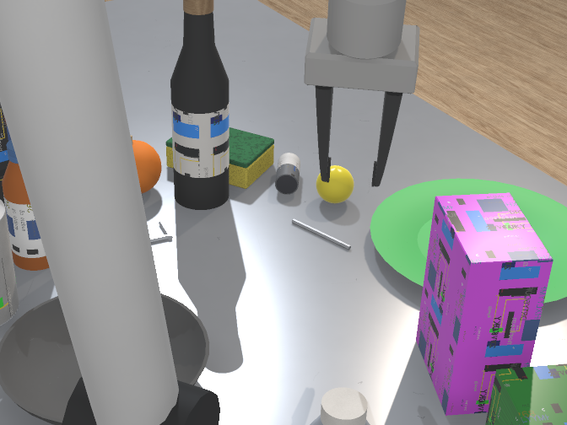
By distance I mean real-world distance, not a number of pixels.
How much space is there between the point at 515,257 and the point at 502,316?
52mm

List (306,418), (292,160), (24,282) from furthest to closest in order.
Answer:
(292,160), (24,282), (306,418)

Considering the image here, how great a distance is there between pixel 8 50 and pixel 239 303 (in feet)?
1.89

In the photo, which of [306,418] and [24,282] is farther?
[24,282]

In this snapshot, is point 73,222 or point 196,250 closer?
point 73,222

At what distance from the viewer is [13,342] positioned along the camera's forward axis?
0.79 m

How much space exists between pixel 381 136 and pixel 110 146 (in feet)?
1.43

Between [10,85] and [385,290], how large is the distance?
0.61m

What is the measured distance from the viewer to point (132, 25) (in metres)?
1.47

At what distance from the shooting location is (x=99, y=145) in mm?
373

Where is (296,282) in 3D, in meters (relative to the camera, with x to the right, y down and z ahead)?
(0.013, 0.068, 0.922)

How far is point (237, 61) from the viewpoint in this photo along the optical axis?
136.7 centimetres

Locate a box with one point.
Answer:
(479, 297)

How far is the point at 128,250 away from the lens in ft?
1.36

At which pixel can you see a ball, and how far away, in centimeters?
(336, 185), 102.2 centimeters

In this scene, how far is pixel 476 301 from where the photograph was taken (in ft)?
2.34

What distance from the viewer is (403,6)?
2.273 feet

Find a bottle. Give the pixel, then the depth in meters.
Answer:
(200,114), 0.967 meters

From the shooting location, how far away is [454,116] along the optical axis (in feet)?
8.63

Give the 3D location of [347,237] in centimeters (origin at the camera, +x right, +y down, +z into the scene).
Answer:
(6.6, 2.6, 99.2)
